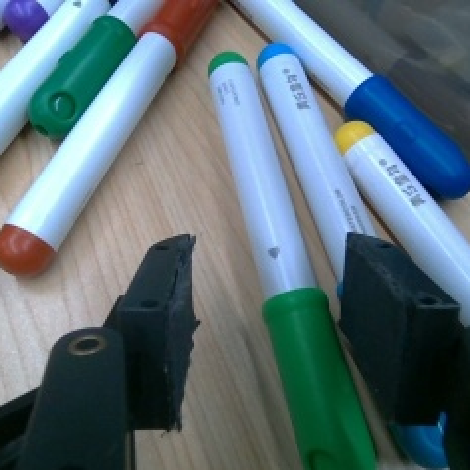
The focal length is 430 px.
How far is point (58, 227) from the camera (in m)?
0.12
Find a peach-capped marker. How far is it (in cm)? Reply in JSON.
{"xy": [50, 205], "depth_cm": 11.5}
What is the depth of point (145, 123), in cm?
14.7
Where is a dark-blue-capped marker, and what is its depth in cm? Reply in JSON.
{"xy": [375, 104], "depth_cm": 13.8}
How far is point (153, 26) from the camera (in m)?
0.15
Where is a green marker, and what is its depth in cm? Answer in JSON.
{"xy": [68, 90], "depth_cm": 13.1}
